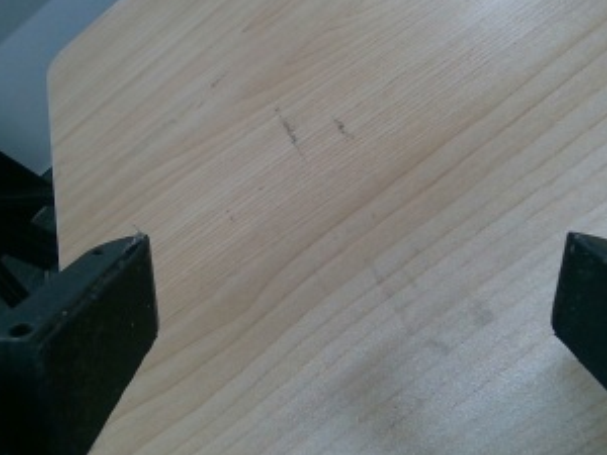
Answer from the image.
What's the distance from my viewpoint to the point at (65, 156)? approx. 30.1 cm
Depth estimate for the point at (245, 367), please. approx. 16.6 cm
What's the straight distance from the point at (245, 367) over to the point at (65, 156)? approx. 22.0 cm
distance from camera to the point at (516, 354)? approx. 12.7 cm
Find which of the point at (340, 308) and the point at (3, 92) lies farther from the camera. the point at (3, 92)
Depth estimate for the point at (136, 148), please. approx. 26.6 cm
